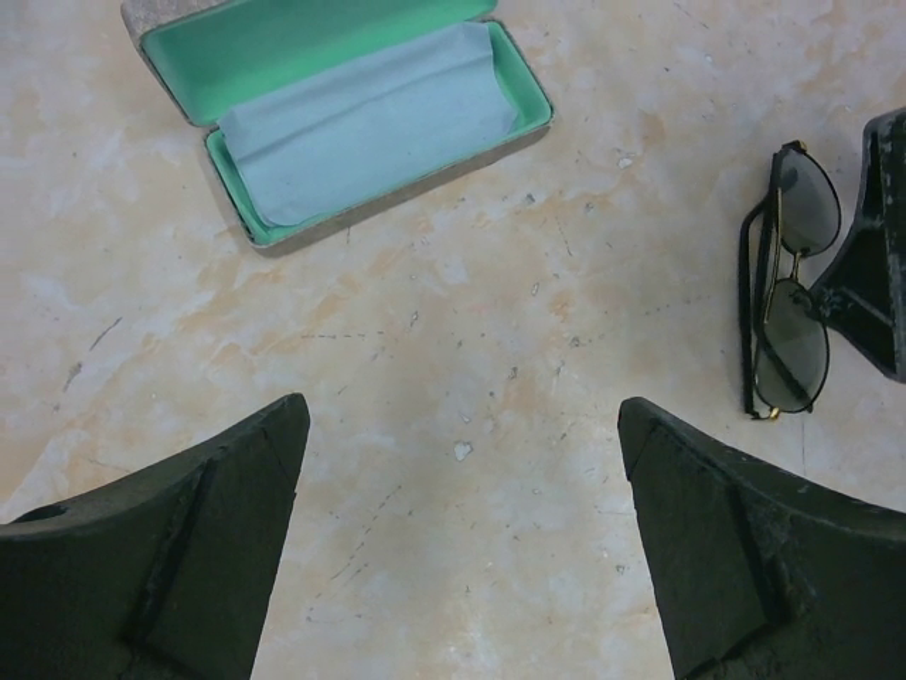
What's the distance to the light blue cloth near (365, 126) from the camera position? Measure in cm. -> About 27.0 cm.
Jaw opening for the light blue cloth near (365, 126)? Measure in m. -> About 0.060 m.
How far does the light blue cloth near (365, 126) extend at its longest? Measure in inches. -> About 5.3 in.
